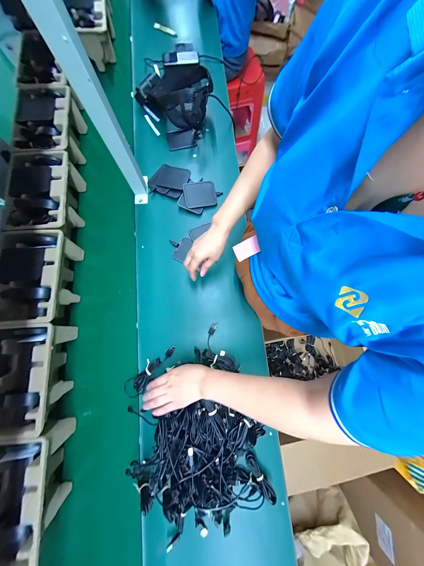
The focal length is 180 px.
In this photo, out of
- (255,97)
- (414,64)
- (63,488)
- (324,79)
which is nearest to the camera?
(414,64)

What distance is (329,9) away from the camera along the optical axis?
17.7 centimetres

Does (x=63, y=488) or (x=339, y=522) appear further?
(x=339, y=522)

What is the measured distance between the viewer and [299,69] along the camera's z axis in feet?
0.726

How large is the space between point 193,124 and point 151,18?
1.914 feet

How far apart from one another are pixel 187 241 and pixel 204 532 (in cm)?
71.6

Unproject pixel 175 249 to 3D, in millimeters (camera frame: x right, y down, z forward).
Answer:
(-110, -102, 559)

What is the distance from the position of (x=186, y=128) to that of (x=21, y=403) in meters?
0.896

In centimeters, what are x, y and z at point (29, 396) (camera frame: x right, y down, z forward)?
(-39.0, 24.2, 39.2)

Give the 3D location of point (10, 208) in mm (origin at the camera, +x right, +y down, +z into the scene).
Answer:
(-496, -183, 453)

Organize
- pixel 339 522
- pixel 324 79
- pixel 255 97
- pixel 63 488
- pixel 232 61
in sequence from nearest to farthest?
pixel 324 79, pixel 63 488, pixel 339 522, pixel 232 61, pixel 255 97

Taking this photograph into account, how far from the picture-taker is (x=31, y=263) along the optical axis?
0.447 meters

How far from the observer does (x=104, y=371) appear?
527 mm

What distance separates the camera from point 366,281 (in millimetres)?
156

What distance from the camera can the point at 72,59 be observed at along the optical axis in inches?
11.08

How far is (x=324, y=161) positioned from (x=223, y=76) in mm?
908

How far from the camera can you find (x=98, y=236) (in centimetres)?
59.1

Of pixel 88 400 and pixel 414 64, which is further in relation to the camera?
pixel 88 400

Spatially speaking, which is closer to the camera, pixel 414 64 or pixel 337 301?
pixel 414 64

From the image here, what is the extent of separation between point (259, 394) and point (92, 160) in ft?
2.786

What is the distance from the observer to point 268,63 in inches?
60.14

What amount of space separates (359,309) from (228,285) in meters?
0.413

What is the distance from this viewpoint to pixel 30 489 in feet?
1.149
